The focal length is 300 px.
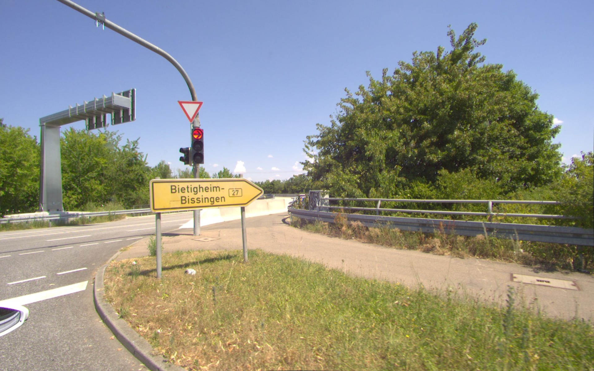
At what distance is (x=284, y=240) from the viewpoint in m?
8.27

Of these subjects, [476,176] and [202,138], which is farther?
[202,138]

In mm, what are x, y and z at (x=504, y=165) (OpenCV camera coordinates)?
(6113, -720, 8967)

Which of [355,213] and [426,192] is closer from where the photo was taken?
[426,192]

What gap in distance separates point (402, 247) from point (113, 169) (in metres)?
32.2

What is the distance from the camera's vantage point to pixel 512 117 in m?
11.0

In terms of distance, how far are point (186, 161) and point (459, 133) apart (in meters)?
8.55

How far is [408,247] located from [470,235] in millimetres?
1291

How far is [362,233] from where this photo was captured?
820 cm

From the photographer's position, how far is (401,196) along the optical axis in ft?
30.8

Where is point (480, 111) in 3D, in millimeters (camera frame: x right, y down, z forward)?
(5450, -2274, 9054)

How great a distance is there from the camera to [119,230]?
13.7 metres

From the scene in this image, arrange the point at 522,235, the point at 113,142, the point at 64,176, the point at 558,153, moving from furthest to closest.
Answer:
the point at 113,142
the point at 64,176
the point at 558,153
the point at 522,235

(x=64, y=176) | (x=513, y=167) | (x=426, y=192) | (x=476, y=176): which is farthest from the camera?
(x=64, y=176)

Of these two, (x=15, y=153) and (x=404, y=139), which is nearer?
(x=404, y=139)

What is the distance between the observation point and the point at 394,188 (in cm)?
918

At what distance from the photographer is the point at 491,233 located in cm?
614

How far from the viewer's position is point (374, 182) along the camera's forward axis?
9.88 meters

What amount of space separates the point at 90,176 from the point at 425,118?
36120mm

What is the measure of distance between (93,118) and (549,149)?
27.2m

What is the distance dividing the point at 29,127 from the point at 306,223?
26.5m

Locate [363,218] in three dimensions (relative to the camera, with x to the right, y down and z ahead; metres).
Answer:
(1.81, 0.72, 8.36)

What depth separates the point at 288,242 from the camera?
8.17m
